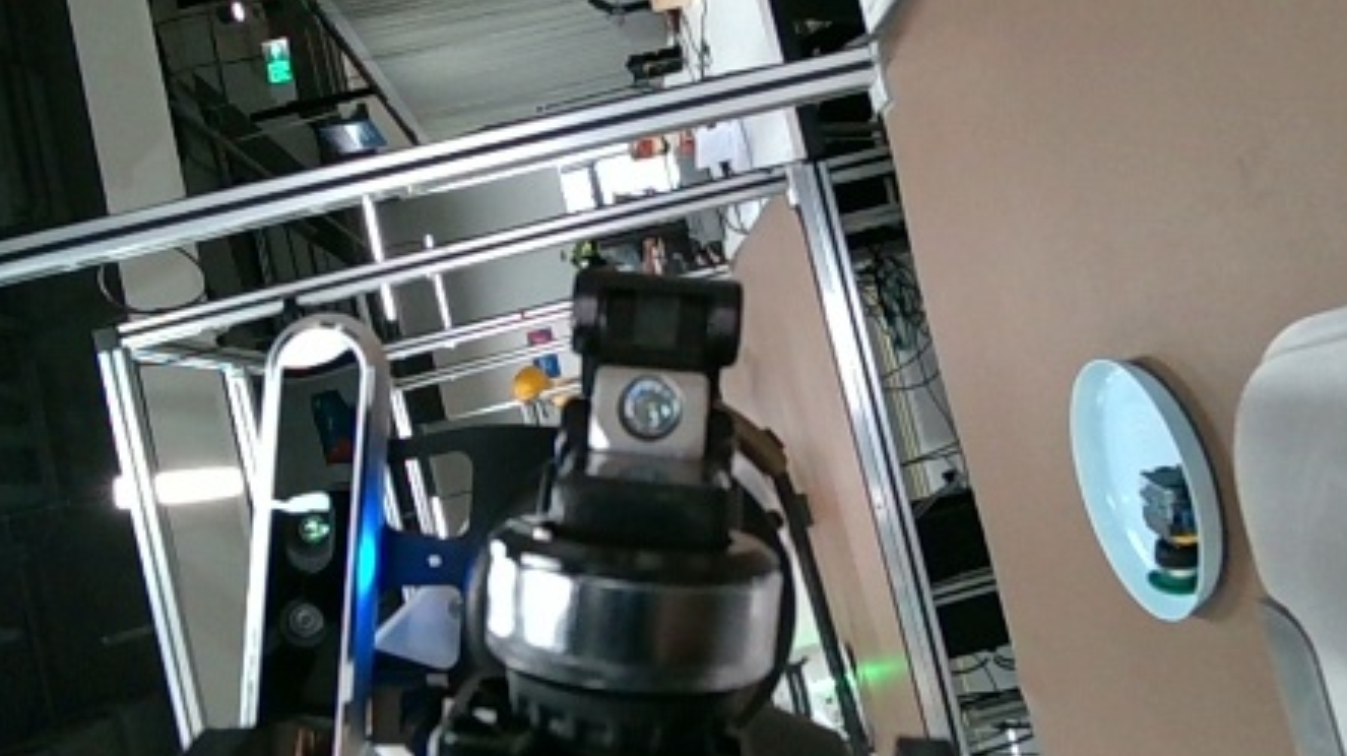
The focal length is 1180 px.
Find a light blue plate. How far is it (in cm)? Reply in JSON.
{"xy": [1132, 428], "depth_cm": 80.0}
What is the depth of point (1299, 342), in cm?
34.3
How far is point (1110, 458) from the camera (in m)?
0.844
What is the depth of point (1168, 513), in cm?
76.9
